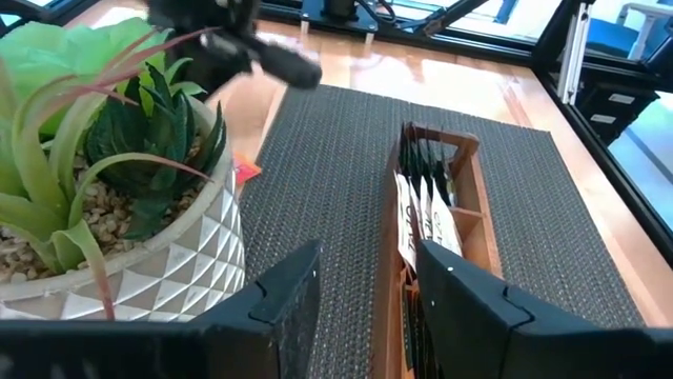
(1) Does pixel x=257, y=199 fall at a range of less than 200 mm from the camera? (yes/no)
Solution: no
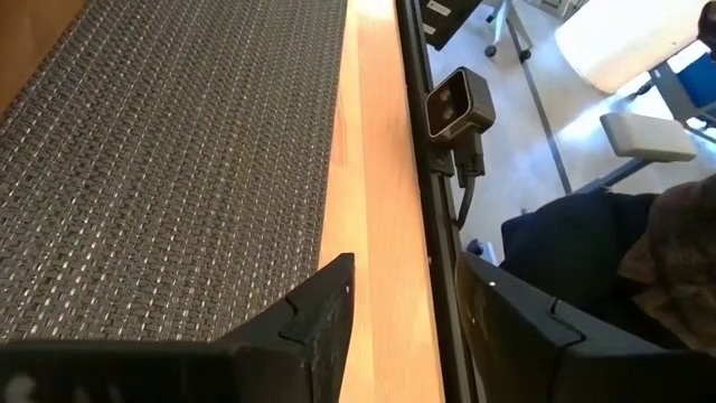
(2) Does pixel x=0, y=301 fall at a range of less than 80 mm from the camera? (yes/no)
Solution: no
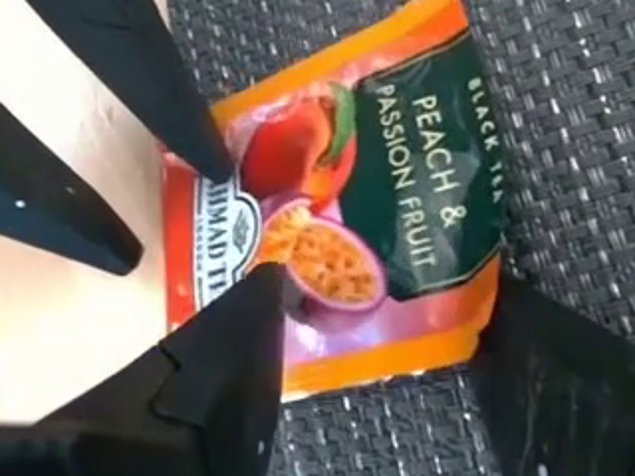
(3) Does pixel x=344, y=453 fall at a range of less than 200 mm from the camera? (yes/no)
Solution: yes
